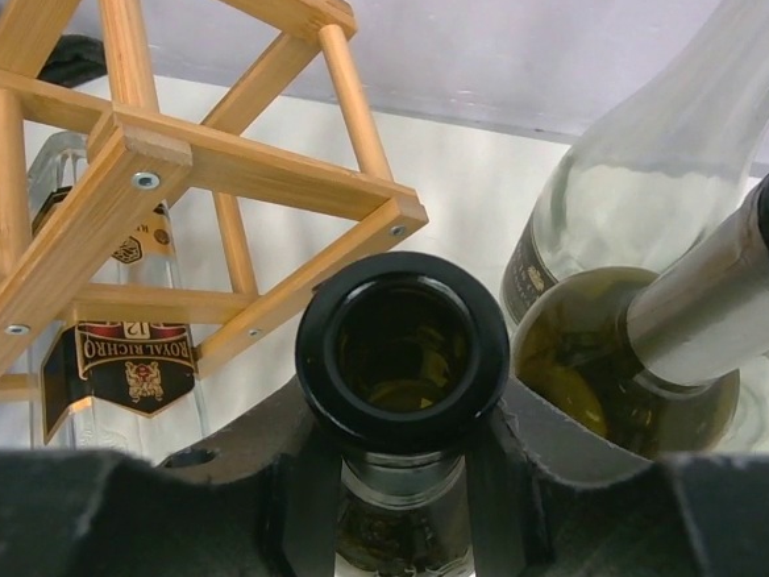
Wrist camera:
**Question:** Suppose the wine bottle near (117, 397) gets nudged to the right in the picture; would it end up more centred?
Options: no | yes
**Answer:** yes

**Question:** The rack near (36, 289) never gets reached by a sideways scan starting at the image centre if the scan goes which way, left or right?
Options: right | left
**Answer:** right

**Question:** To tap the wine bottle near (117, 397) on the edge nearest to the gripper, which edge should the gripper aim for, left or right as seen by the camera?
Options: left | right
**Answer:** right

